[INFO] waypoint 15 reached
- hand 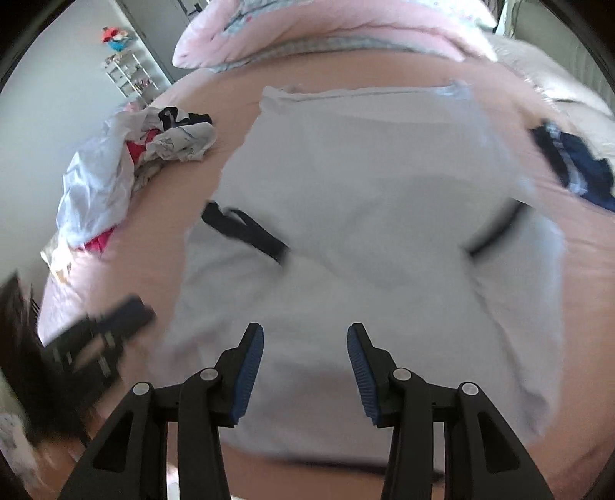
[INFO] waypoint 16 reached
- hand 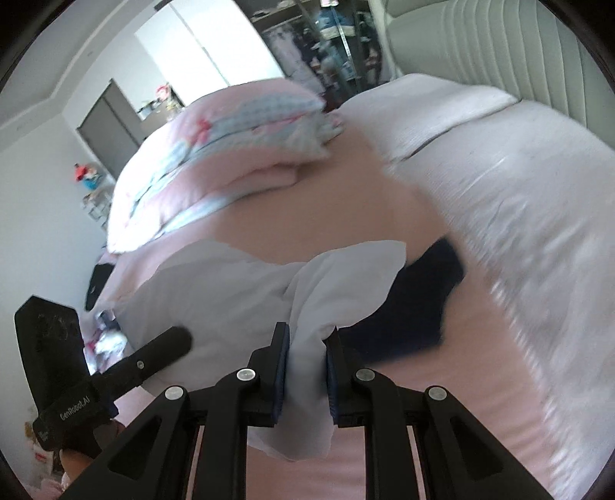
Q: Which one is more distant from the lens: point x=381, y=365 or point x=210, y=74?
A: Point x=210, y=74
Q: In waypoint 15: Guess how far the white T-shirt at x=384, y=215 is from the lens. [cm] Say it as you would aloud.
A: Eighteen centimetres
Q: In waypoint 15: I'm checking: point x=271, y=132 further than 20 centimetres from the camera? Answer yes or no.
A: Yes
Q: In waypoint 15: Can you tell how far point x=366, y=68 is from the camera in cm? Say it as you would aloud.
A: Thirty-one centimetres
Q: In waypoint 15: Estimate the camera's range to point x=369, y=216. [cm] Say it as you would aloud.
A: Eighteen centimetres
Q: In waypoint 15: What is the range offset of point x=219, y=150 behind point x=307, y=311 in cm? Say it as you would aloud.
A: Twelve centimetres
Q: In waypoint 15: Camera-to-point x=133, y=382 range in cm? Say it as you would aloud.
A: Seventeen centimetres
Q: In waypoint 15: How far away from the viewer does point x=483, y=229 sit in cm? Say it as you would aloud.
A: Fifteen centimetres
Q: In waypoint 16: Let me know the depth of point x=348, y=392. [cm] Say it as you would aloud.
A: Seven centimetres
